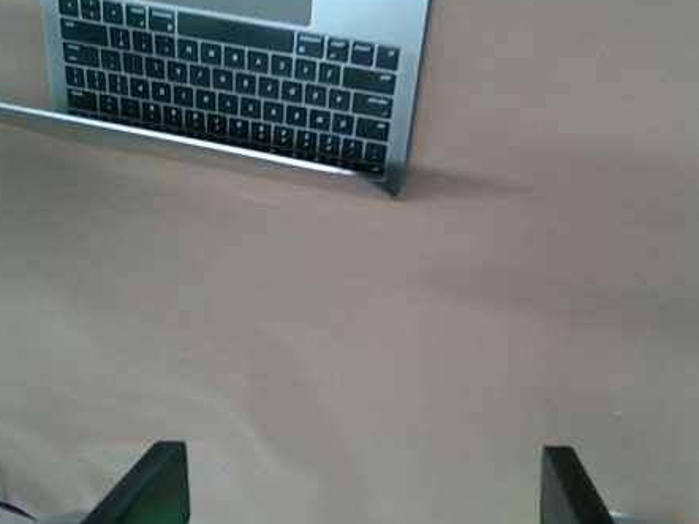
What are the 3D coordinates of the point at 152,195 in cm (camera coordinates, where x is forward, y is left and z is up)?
(55.8, 17.3, 5.9)

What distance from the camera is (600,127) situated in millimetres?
442

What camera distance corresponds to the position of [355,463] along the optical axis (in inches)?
25.29

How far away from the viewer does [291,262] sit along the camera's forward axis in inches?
21.84

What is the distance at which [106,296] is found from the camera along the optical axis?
0.619 meters

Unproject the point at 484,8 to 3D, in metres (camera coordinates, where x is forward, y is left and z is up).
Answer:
(0.425, -0.097, 0.182)

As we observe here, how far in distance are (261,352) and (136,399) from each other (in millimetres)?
162

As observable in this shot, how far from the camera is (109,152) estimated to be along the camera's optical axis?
1.802 feet

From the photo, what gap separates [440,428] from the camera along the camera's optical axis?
59.9 centimetres

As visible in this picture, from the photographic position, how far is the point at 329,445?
63.9 cm

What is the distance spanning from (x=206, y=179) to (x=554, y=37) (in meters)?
0.307

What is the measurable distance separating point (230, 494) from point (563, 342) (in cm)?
40.9

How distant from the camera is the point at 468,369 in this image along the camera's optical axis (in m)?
0.562

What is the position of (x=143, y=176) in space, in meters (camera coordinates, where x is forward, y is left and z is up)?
(0.552, 0.179, 0.075)

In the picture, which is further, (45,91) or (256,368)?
(256,368)

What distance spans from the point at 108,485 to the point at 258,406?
0.781 feet

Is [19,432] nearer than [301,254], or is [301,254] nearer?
[301,254]

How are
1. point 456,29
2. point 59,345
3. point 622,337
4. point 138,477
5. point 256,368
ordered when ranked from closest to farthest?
1. point 138,477
2. point 456,29
3. point 622,337
4. point 256,368
5. point 59,345

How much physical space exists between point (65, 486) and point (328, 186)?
0.513 metres

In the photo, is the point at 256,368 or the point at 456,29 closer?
the point at 456,29

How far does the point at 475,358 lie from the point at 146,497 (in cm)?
45.2

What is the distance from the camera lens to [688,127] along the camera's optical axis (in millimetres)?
427

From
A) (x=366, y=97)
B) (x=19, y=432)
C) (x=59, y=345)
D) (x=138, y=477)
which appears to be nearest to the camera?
(x=138, y=477)
